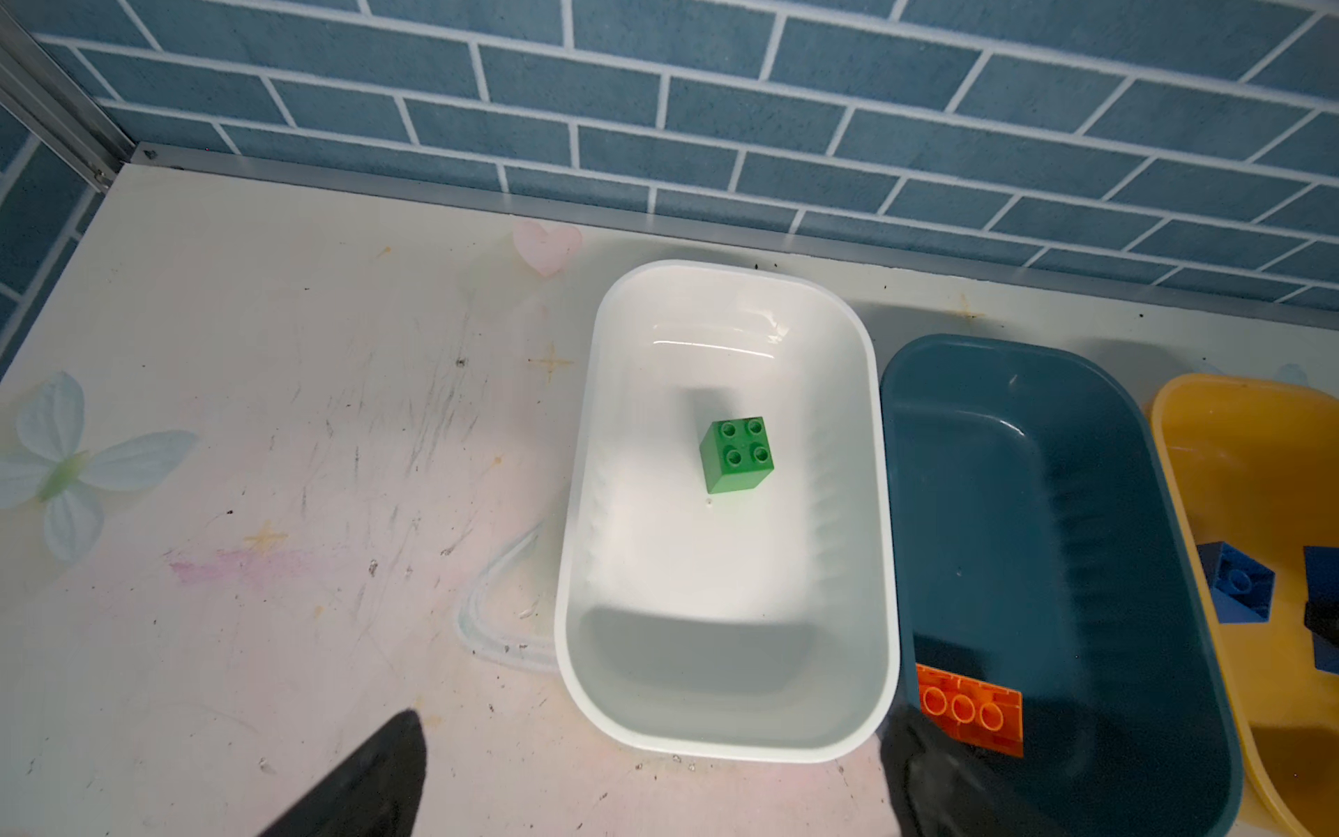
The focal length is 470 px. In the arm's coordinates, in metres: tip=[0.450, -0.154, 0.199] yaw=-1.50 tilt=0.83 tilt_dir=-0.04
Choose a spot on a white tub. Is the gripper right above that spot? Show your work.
White tub: pixel (727, 617)
Going straight down, the gripper lands at: (608, 676)
Gap right in the picture ~ 0.071 m
Gap up in the picture ~ 0.030 m
Picture right, in the arm's axes = (cos(yaw), sin(yaw)) = (cos(-1.50), sin(-1.50)) = (0.071, -0.997)
Picture up, in the arm's axes = (-sin(yaw), cos(yaw)) = (0.997, 0.071)
Move = gap right * picture right + gap up * picture up = 0.071 * (0.071, -0.997) + 0.030 * (0.997, 0.071) = (0.035, -0.069) m
Goal = tip + move = (0.450, -0.154) + (0.035, -0.069) = (0.485, -0.223) m
Distance to move = sqrt(0.035**2 + (-0.069)**2) = 0.077 m
Lined up (within 0.02 m)? 0.077 >= 0.02, so no
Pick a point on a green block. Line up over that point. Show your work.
Green block: pixel (736, 451)
Going straight down, the gripper lands at: (608, 676)
Gap right in the picture ~ 0.069 m
Gap up in the picture ~ 0.112 m
Picture right, in the arm's axes = (cos(yaw), sin(yaw)) = (cos(-1.50), sin(-1.50)) = (0.071, -0.997)
Picture up, in the arm's axes = (-sin(yaw), cos(yaw)) = (0.997, 0.071)
Move = gap right * picture right + gap up * picture up = 0.069 * (0.071, -0.997) + 0.112 * (0.997, 0.071) = (0.117, -0.061) m
Goal = tip + move = (0.450, -0.154) + (0.117, -0.061) = (0.567, -0.215) m
Distance to move = sqrt(0.117**2 + (-0.061)**2) = 0.132 m
Lined up to begin with (within 0.02 m)? 0.132 >= 0.02, so no
